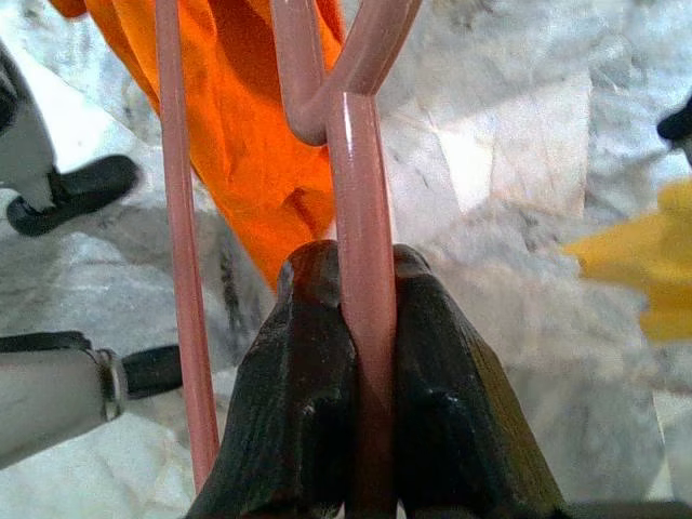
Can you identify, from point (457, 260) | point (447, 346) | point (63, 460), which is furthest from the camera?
point (457, 260)

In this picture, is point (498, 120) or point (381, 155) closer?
point (381, 155)

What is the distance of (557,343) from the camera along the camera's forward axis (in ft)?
2.707

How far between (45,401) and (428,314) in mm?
321

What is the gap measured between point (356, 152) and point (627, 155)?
1.060 m

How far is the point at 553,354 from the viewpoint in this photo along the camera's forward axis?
82.1 cm

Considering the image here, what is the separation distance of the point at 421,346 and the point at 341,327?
0.039ft

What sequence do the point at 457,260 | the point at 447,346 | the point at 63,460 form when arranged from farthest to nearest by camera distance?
the point at 457,260 → the point at 63,460 → the point at 447,346

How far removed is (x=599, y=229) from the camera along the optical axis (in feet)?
2.878

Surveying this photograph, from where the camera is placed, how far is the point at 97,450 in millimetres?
650

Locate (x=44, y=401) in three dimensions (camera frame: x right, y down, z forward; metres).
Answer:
(-0.199, 0.096, 0.290)

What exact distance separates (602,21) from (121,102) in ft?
3.300

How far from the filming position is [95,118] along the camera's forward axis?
0.711m

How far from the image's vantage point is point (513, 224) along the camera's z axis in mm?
841

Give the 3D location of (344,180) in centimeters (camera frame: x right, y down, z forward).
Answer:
(0.0, -1.1, 6.7)

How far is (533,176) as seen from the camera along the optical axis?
2.848 ft

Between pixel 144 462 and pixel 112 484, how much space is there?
5.1 cm

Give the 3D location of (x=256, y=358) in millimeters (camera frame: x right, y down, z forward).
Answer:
(-13, 15, 62)

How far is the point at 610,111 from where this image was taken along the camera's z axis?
934mm

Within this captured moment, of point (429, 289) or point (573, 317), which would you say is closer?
point (429, 289)

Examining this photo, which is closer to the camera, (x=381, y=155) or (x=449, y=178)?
(x=381, y=155)

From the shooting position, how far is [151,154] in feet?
2.356

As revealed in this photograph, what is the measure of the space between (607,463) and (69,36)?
120.7 cm
